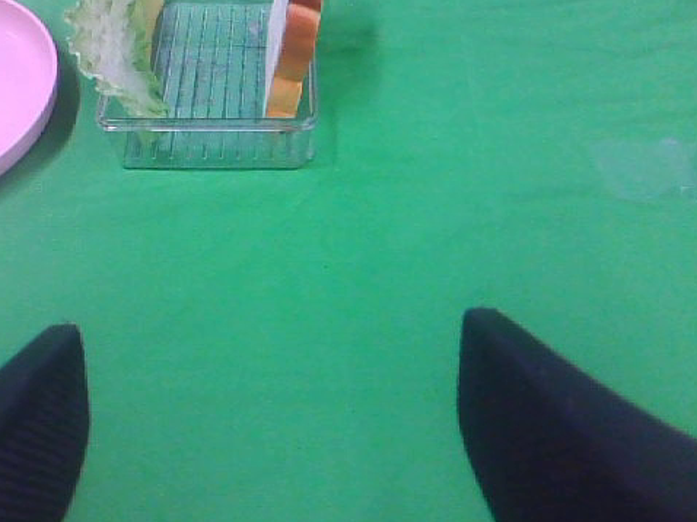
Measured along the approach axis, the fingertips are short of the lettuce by 34 cm.
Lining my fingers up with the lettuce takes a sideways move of 9 cm to the left.
